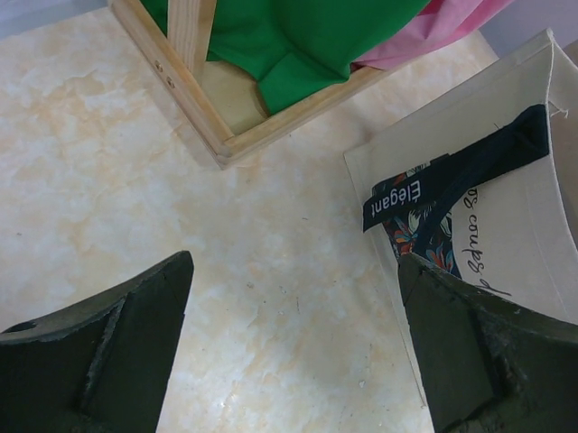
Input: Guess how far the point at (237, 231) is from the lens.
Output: 40.2 centimeters.
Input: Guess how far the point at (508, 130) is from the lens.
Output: 25.1 centimeters.
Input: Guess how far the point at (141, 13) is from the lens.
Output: 36.5 centimeters.
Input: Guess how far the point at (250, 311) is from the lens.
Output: 38.6 centimeters.
